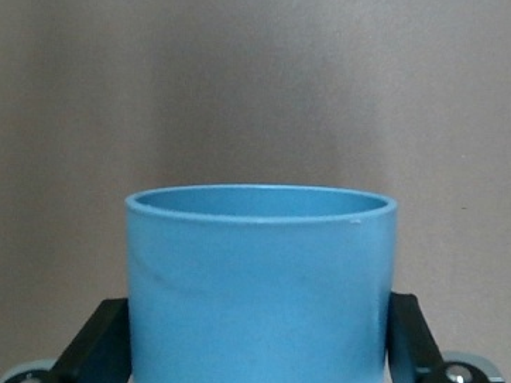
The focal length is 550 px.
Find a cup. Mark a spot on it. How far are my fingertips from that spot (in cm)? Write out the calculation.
Where the fingertips would meet: at (259, 331), depth ≈ 16.4 cm
Cup: at (259, 281), depth ≈ 12.4 cm
Forward = object depth - fingertip depth = 12.4 - 16.4 = -4.0 cm
Right of the fingertips ≈ 0.2 cm
Down from the fingertips ≈ -2.6 cm
Straight-line distance = √(forward² + right² + down²) = √((-4.0)² + 0.2² + (-2.6)²) = 4.8 cm
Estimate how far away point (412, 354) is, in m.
0.126
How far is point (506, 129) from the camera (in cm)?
23.0
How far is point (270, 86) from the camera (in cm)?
23.5
